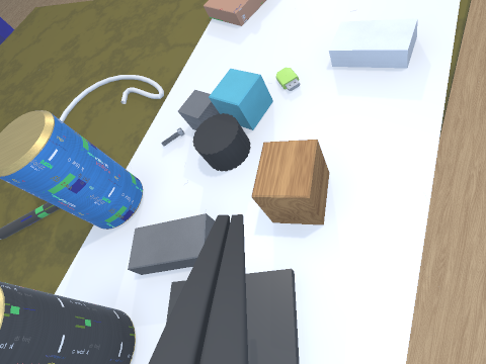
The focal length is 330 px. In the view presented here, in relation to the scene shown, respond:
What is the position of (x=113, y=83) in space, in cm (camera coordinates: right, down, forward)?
(-19.6, -15.1, 51.9)

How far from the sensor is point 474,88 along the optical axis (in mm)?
993

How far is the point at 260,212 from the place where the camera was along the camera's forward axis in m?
0.299

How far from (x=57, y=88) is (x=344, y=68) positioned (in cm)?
48.6

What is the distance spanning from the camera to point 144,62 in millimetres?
515

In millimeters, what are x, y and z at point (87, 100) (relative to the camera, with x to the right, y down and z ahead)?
(-237, -125, 523)

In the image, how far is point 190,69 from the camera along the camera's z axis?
0.455m

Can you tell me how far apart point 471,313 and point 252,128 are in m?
0.735

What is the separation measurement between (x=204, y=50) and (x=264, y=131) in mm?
193

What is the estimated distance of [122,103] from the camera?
0.482 meters

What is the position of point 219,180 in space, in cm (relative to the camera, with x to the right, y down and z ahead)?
(-2.4, -0.2, 33.8)

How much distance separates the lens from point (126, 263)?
332mm

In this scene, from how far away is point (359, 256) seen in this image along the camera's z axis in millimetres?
245

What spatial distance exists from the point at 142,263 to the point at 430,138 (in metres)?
0.271

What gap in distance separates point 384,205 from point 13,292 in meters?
0.261

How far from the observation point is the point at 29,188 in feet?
0.941

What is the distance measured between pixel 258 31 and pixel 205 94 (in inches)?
5.60

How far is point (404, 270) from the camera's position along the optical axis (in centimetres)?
22.7
